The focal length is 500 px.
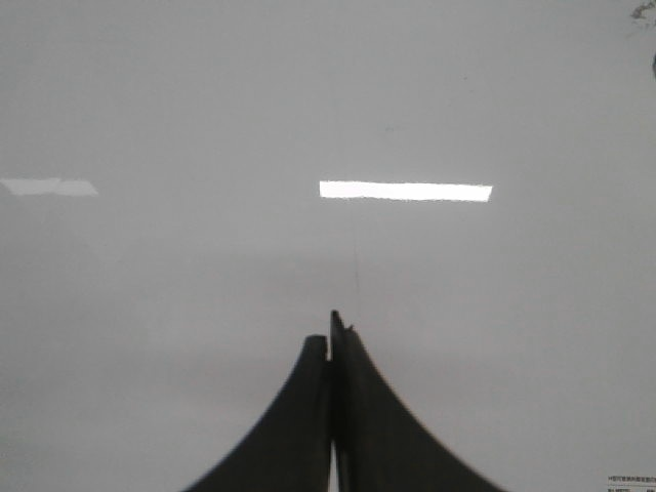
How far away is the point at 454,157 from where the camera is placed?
0.306 m

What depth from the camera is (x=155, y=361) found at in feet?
1.068

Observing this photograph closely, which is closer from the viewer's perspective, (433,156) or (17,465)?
(433,156)

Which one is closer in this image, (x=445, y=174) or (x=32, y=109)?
(x=445, y=174)

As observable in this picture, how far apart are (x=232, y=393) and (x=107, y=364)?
0.085 meters

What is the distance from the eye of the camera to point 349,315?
12.22 inches

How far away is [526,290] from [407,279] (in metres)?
0.068

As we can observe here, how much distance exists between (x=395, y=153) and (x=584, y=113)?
0.373ft

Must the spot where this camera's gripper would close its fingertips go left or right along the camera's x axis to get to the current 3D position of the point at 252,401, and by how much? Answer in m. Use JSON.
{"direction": "left", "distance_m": 0.048}

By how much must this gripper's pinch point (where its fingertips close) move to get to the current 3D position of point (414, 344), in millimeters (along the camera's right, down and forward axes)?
(51, 34, 185)

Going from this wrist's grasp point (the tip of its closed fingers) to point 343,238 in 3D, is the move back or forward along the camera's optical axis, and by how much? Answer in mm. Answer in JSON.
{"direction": "forward", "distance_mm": 194}

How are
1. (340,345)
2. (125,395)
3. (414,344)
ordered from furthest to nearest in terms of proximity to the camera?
1. (125,395)
2. (414,344)
3. (340,345)

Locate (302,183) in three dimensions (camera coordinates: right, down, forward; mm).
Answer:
(-14, -31, 314)

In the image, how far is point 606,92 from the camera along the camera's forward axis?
11.90 inches

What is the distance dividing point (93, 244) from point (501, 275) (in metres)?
0.256

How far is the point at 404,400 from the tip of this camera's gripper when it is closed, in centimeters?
20.1

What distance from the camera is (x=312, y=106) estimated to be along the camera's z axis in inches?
12.41

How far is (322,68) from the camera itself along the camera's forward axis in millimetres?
316

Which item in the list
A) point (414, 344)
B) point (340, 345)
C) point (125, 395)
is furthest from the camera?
point (125, 395)

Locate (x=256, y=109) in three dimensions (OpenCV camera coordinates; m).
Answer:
(-0.043, -0.079, 0.318)

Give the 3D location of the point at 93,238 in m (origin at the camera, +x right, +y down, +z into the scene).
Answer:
(-0.150, 0.003, 0.329)

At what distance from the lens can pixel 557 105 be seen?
0.304m

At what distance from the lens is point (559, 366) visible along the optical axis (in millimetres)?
292

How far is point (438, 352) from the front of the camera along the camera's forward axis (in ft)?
0.983

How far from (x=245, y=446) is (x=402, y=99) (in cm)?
27.1

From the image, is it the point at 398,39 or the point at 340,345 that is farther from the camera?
the point at 398,39

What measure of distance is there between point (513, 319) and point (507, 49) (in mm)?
162
